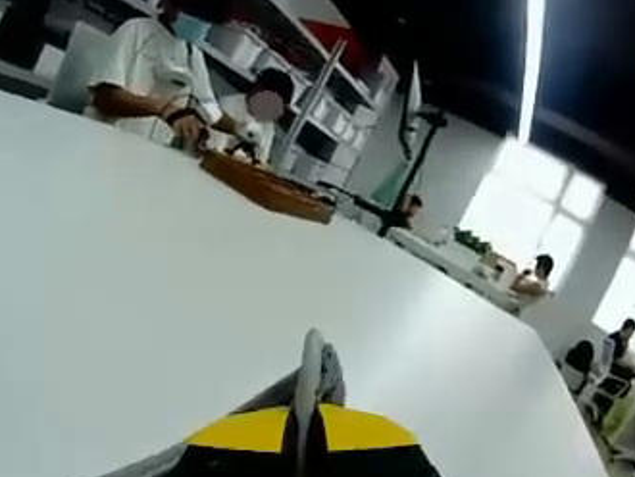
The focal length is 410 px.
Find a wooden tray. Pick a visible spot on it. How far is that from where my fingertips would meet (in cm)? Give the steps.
Where the fingertips would meet: pixel (289, 383), depth ≈ 12.4 cm
Wooden tray: pixel (262, 187), depth ≈ 92.8 cm
Forward = object depth - fingertip depth = 92.8 - 12.4 = 80.4 cm
Right of the fingertips ≈ -7.7 cm
Down from the fingertips ≈ -13.9 cm
Total distance = √(forward² + right² + down²) = √(80.4² + (-7.7)² + (-13.9)²) = 82.0 cm
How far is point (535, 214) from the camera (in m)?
4.939
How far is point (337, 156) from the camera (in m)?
4.569
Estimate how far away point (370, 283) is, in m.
0.710
